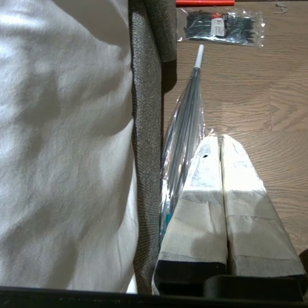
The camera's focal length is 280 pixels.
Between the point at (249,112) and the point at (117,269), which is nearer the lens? point at (117,269)
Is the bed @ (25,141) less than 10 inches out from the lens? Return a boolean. True
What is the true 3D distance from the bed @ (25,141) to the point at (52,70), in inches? 2.1
